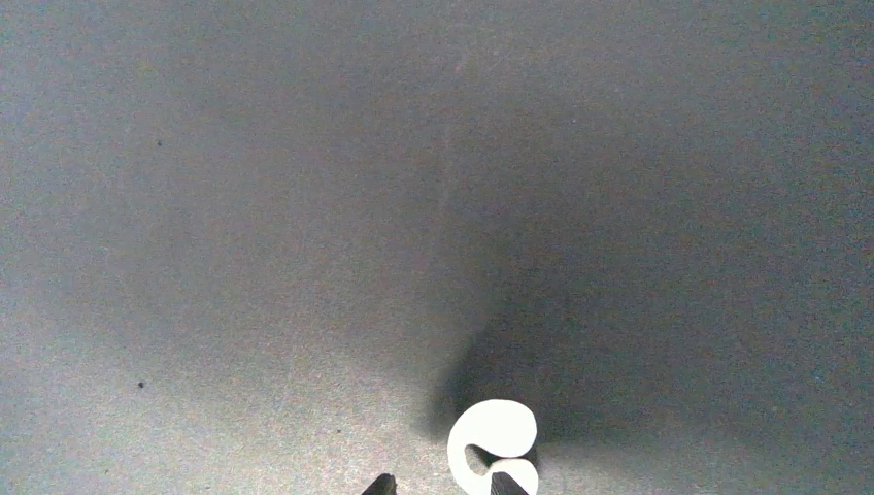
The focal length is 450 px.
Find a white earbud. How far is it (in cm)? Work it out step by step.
Location: (496, 427)
Endpoints: (447, 447), (531, 447)
Size in the image = 531 - 447 = 84 px
Actual size ≈ 2.3 cm
Distance from the camera = focal length · actual size / size in the image = 450 · 2.3 / 84 = 12.3 cm
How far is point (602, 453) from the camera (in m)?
0.115
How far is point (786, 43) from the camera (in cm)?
10.5
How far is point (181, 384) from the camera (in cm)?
14.6
